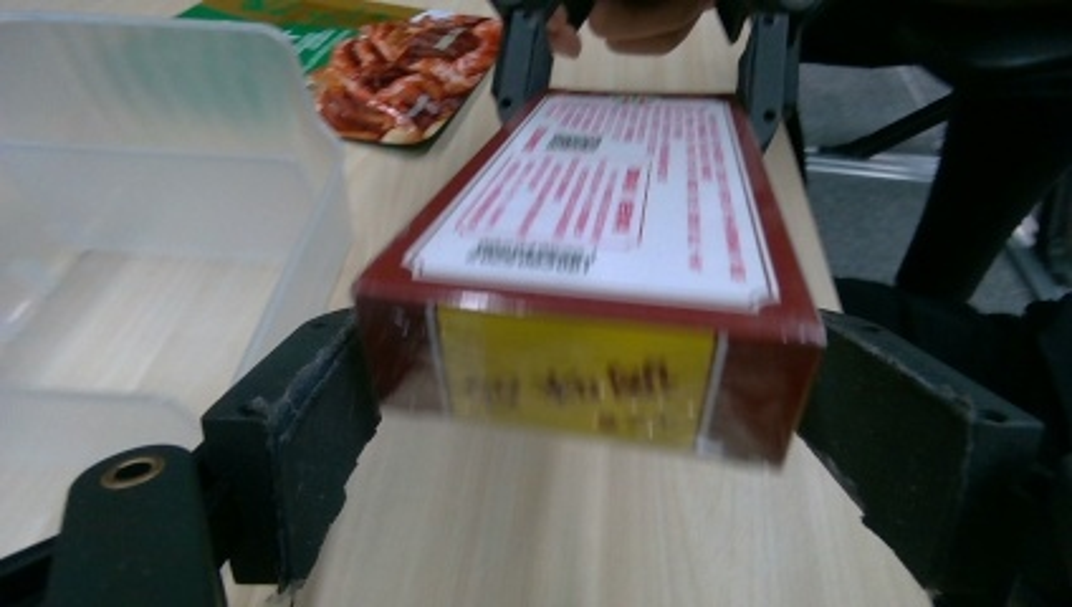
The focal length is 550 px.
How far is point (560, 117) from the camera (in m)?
0.153
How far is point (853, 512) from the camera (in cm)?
19.1
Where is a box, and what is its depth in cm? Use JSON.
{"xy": [582, 302], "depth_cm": 8.3}
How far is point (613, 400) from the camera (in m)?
0.087
